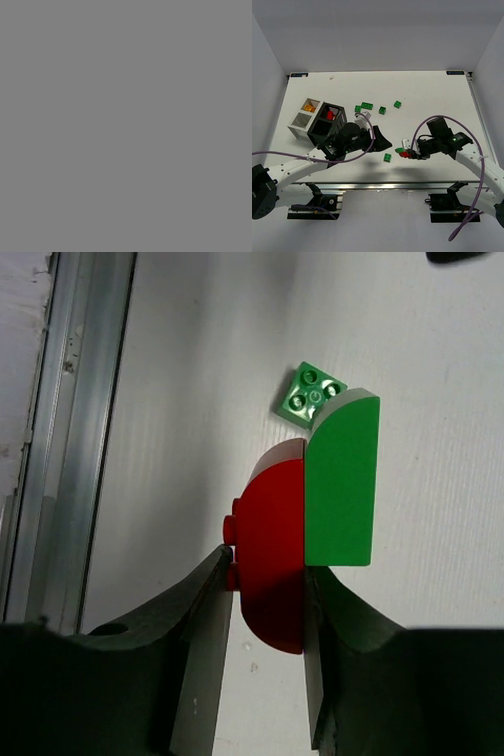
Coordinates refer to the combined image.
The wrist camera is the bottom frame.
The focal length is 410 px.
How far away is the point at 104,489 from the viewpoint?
0.818ft

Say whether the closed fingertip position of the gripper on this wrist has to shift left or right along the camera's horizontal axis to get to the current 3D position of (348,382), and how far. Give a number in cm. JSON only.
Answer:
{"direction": "right", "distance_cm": 5.7}

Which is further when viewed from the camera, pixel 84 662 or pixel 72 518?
pixel 72 518

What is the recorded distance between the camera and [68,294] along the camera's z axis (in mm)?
250

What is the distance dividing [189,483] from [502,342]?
0.793 ft

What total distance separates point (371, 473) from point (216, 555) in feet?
0.185

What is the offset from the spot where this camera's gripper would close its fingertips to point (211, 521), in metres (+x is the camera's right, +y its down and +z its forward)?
(-0.030, -0.008, 0.108)

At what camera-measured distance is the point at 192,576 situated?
112mm

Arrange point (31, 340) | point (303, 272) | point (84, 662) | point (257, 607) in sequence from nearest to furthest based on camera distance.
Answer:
point (84, 662) < point (257, 607) < point (31, 340) < point (303, 272)

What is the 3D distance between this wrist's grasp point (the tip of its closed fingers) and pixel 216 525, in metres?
0.112

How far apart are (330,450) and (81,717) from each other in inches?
3.19

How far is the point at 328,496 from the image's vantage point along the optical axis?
109 millimetres

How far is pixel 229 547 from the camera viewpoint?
0.144 meters

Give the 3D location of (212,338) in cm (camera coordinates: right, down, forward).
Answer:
(-2.4, -10.1, 25.4)

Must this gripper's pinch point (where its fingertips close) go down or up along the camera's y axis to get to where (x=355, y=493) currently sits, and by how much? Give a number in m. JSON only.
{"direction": "up", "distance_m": 0.022}

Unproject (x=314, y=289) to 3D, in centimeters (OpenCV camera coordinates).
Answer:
(4.0, -13.8, 26.2)

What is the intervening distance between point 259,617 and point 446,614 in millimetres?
213

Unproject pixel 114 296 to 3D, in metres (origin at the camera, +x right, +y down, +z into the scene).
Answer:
(-0.081, -0.123, 0.251)

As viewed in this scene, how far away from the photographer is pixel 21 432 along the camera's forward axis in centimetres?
23.6

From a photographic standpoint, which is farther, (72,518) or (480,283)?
(480,283)

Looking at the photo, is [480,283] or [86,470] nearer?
[86,470]

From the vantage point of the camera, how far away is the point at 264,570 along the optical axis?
0.119 meters

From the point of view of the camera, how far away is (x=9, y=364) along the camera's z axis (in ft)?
0.769

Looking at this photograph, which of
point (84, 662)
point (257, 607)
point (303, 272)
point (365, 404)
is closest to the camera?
point (84, 662)

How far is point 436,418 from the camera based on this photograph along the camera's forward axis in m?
0.276

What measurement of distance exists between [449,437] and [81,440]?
24.0 cm
